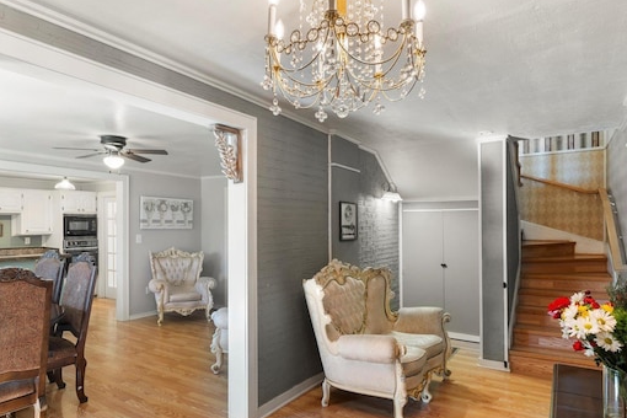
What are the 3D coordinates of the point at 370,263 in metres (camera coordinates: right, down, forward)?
(0.69, 0.68, 5.01)

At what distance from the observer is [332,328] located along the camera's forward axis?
3044 millimetres

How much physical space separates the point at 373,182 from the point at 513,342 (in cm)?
229

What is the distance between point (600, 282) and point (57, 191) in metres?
8.44

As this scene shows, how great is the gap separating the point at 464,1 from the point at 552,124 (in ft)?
8.60

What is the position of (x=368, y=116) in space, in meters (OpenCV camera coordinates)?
(0.46, -0.79, 3.55)

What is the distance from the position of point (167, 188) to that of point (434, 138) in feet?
14.4

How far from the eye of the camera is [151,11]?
5.86 feet

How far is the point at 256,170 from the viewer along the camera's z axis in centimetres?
293

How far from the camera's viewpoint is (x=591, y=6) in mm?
1823

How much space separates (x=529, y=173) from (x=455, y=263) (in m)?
1.87

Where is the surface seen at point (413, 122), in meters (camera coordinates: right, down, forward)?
(0.88, -0.76, 3.69)

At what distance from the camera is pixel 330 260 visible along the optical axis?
3.88 m

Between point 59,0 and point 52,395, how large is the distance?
3136mm

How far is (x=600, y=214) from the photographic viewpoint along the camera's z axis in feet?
18.2

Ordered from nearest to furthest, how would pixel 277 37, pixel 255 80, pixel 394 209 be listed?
pixel 277 37 → pixel 255 80 → pixel 394 209

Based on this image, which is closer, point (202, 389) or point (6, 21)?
point (6, 21)

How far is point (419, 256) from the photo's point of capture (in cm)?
609

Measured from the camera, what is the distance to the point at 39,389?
2.41m

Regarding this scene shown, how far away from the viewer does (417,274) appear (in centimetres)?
611

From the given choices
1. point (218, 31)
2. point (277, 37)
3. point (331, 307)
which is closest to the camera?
point (277, 37)

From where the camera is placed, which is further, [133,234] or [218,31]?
[133,234]

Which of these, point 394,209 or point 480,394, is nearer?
point 480,394
